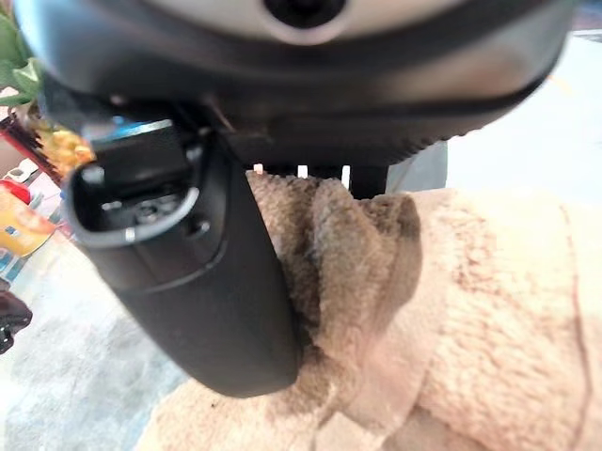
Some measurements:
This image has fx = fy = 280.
I want to know how far the surface at (593, 244) is from the camera. Use metres.
0.081

Tell me the distance between the camera and the surface at (553, 301). Use metres.
0.083

What is the range offset of the surface at (467, 195) behind the surface at (404, 151)? Use metres.
0.022

Find the depth of the surface at (239, 161). Use metres.
0.073

